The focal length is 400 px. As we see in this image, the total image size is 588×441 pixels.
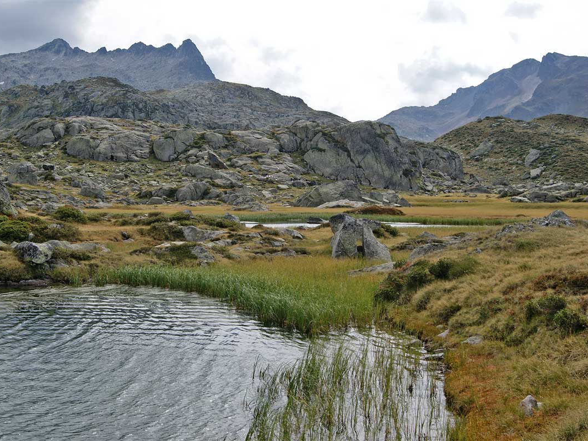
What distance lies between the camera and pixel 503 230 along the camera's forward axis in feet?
85.3

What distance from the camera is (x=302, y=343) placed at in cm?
1650

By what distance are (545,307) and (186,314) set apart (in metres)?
15.6

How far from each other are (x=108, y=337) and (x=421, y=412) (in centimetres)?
1254

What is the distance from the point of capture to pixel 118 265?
31082mm

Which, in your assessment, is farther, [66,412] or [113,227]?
[113,227]

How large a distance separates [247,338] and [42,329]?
899 cm

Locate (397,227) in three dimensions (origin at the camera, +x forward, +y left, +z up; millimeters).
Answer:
(62221, -16014, -1092)

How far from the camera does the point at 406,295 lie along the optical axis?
21.8 meters

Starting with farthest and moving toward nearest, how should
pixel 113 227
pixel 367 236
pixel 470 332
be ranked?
pixel 113 227 > pixel 367 236 > pixel 470 332

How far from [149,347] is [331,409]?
324 inches

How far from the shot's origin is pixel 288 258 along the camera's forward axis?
35870 millimetres

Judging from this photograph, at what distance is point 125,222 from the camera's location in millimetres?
50777

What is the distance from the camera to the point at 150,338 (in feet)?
54.5

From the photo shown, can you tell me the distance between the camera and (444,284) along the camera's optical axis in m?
20.7

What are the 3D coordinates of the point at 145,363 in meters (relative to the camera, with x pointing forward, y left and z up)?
(14.11, 5.27, -5.07)

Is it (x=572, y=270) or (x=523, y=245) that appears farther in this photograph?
(x=523, y=245)

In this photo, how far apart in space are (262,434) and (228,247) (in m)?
30.7

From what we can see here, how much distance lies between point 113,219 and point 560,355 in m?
55.1

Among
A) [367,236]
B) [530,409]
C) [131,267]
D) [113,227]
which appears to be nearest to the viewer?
[530,409]

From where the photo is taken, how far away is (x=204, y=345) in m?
16.1

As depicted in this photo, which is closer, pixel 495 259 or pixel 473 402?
pixel 473 402

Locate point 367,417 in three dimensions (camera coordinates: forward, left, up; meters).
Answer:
(10.73, -1.95, -5.27)
